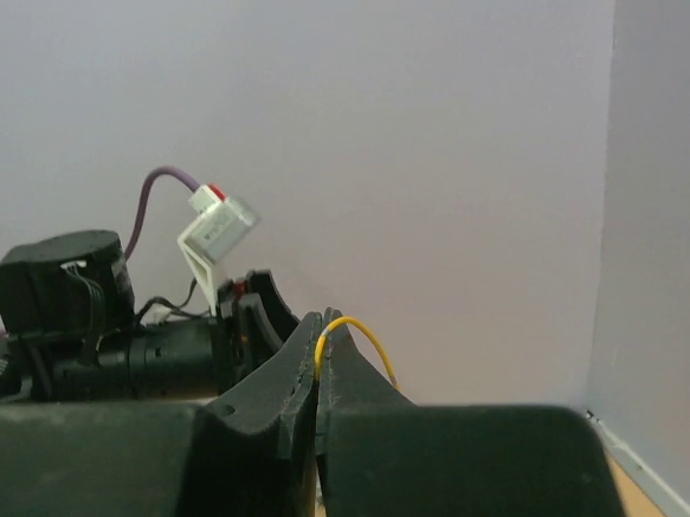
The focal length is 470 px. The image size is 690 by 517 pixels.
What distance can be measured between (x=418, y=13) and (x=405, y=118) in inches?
4.25

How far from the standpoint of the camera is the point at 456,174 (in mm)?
557

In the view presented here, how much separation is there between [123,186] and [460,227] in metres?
0.392

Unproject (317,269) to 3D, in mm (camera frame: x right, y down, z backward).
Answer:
(-33, 13, -565)

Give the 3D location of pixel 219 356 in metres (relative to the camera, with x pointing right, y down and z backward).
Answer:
(-0.078, 0.061, -0.291)

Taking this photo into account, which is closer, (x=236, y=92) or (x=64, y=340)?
(x=64, y=340)

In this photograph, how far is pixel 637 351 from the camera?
601 mm

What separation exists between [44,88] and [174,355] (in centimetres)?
33.8

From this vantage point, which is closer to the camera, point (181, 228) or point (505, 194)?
point (181, 228)

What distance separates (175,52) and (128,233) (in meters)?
0.197

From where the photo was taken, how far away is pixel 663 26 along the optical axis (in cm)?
47.0

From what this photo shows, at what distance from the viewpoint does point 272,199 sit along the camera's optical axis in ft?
1.737

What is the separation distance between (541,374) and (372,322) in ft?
0.910

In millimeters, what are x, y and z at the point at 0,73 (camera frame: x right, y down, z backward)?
(-333, -179, -445)

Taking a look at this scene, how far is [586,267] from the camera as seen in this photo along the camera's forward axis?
634 millimetres

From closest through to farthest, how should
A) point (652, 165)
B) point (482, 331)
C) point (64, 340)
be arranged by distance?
1. point (64, 340)
2. point (652, 165)
3. point (482, 331)

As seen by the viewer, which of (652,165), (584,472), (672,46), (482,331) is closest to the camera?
(584,472)

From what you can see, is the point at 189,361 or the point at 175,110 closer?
the point at 189,361

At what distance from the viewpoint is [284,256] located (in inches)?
21.79

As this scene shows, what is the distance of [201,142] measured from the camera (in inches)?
19.53

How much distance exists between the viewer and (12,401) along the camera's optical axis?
0.896 feet

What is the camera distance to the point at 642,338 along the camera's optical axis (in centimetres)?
58.7

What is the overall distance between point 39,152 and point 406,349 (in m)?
0.482
